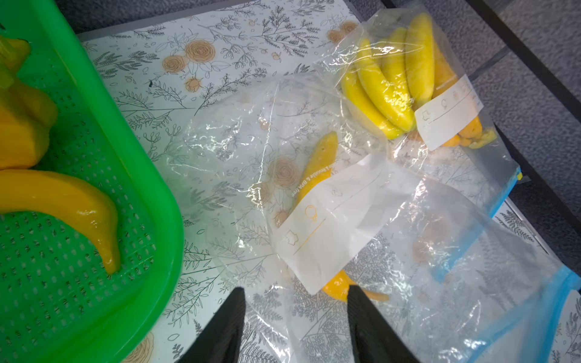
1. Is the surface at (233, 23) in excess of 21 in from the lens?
nope
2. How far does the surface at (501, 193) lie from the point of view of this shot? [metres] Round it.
approx. 0.32 m
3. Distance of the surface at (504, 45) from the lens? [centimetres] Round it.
approx. 30 cm
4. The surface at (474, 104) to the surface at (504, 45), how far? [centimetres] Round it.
approx. 12 cm
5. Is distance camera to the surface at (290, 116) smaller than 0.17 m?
nope
